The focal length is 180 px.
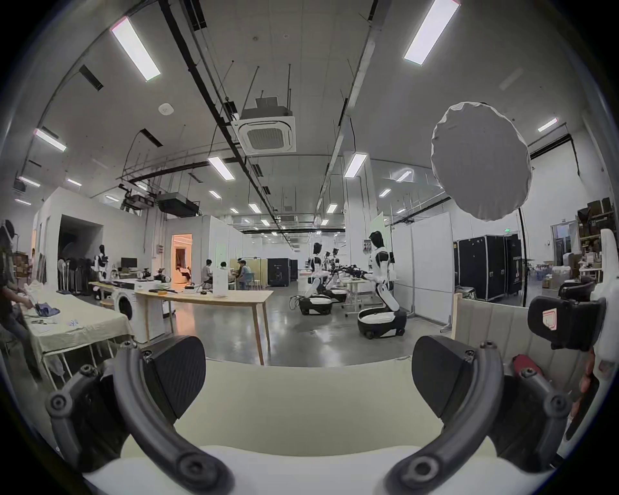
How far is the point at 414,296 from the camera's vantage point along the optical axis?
3.108 meters

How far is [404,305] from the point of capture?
3.415m

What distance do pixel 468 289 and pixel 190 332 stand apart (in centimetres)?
533.4

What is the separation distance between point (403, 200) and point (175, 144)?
1028.7cm

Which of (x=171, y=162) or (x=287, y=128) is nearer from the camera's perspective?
(x=287, y=128)

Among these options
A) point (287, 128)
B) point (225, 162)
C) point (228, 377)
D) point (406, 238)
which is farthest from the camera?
point (225, 162)

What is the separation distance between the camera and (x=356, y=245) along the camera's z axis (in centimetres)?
599.1

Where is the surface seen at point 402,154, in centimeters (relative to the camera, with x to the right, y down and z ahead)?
(359.6, -362.5, 593.3)

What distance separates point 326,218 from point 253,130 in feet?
20.577

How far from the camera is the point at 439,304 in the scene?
2.416 meters

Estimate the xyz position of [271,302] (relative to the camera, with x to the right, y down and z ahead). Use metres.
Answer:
(-1.117, 1.615, 5.194)

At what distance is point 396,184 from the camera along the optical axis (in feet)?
24.428

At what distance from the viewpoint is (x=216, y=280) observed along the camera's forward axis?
192.1cm

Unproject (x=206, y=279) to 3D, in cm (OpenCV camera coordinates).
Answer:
(-370.3, 113.8, 585.7)

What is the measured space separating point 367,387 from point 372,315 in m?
1.867

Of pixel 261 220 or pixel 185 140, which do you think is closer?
pixel 185 140

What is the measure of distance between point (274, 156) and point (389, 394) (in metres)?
7.318

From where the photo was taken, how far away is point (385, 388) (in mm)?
684

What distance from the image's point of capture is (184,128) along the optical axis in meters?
4.007

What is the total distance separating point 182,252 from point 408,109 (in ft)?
31.357

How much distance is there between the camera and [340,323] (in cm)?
321.4

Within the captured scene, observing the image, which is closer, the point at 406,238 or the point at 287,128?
the point at 287,128

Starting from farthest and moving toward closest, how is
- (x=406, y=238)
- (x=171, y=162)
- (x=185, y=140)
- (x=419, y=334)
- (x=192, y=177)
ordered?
(x=192, y=177) → (x=171, y=162) → (x=185, y=140) → (x=406, y=238) → (x=419, y=334)
